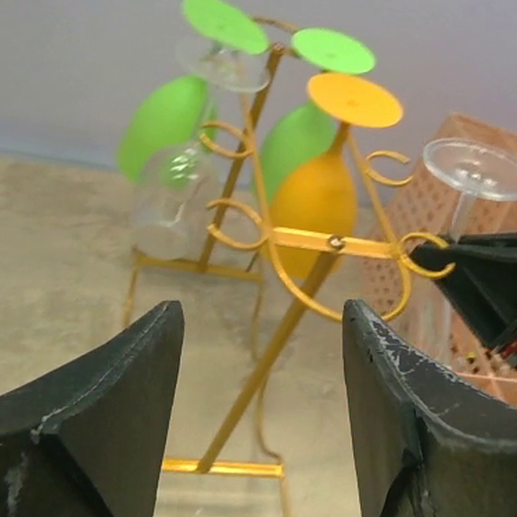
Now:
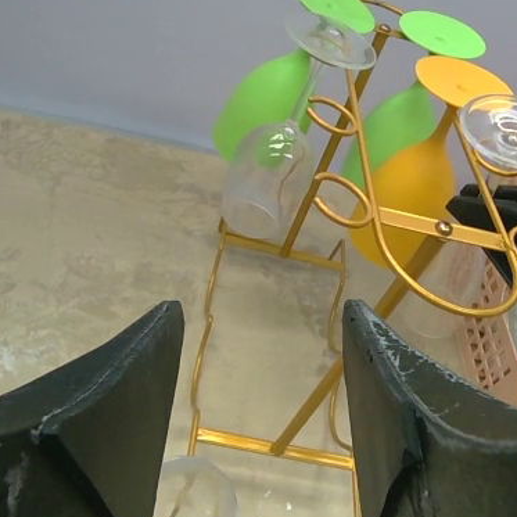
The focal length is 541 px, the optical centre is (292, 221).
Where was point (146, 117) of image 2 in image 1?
[49, 139]
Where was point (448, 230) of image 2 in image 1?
[340, 245]
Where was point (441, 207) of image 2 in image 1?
[341, 219]
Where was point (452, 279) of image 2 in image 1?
[368, 279]
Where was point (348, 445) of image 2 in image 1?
[276, 453]
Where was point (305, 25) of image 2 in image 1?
[197, 50]
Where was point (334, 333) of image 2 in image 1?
[258, 343]
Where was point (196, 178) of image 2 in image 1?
[106, 199]
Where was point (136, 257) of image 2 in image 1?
[47, 286]
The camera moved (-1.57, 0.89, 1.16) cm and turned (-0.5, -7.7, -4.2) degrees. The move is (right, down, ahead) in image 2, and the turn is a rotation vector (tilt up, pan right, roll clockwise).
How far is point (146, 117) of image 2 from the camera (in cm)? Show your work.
Match in image 1: (49, 139)
Lens distortion: small
Without the rotation = (49, 139) rotated by (0.5, 7.7, 4.2) degrees = (138, 124)
Shift in x = 138 - 146 = -8 px, too small to triangulate
Depth by eye ≈ 76.8 cm
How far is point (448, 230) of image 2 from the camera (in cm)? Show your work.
Match in image 1: (340, 245)
Lens distortion: small
Without the rotation = (340, 245) rotated by (0.5, 7.7, 4.2) degrees = (413, 247)
Shift in x = 413 - 448 = -35 px
Pixels from centre = 413 - 292 = 121 px
Depth = (focal length × move right - pixels from centre × move ahead) / shift = (541 × (-1.57) - 121 × 1.16) / (-35) = (-849.37 - 140.36) / (-35) = -989.73 / (-35) = 28.3 cm
